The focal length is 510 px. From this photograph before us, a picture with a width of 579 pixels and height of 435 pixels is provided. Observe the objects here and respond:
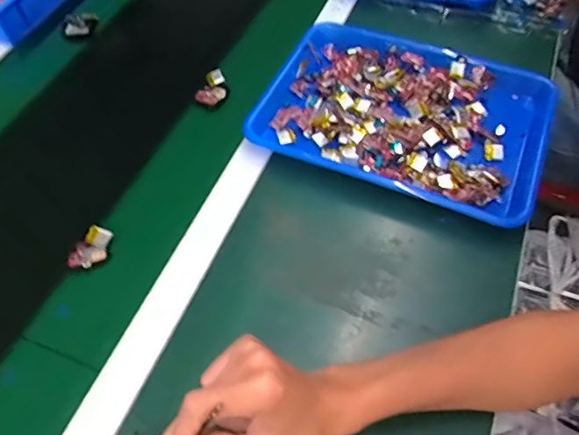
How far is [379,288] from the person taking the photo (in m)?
0.508

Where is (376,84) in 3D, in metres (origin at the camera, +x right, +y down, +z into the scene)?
(0.112, -0.171, 0.653)

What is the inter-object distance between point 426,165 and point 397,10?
0.318 m

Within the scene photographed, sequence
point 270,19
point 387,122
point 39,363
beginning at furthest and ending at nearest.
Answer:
point 270,19, point 387,122, point 39,363

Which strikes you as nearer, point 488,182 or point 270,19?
point 488,182

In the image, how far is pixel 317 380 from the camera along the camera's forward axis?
0.386m

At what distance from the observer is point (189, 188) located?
0.758m

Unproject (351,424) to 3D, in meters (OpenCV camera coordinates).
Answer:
(0.046, 0.154, 0.378)

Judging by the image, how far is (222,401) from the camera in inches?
12.64

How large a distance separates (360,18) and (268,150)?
0.359m

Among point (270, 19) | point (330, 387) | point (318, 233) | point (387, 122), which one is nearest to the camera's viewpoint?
point (330, 387)

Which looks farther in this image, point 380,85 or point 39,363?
point 380,85

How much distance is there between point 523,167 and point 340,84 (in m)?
0.242

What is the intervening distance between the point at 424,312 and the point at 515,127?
0.268 m

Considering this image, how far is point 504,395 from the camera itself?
1.355ft

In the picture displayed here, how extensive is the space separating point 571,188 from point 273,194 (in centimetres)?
63.9

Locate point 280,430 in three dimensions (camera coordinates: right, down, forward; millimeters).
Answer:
(-6, 142, 340)

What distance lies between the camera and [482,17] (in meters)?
0.738

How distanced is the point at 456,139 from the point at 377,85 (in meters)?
0.127

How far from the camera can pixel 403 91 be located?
2.100ft

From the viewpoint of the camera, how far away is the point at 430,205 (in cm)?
53.3

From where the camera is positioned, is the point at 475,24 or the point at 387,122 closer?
the point at 387,122

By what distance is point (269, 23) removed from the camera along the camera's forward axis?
860 millimetres
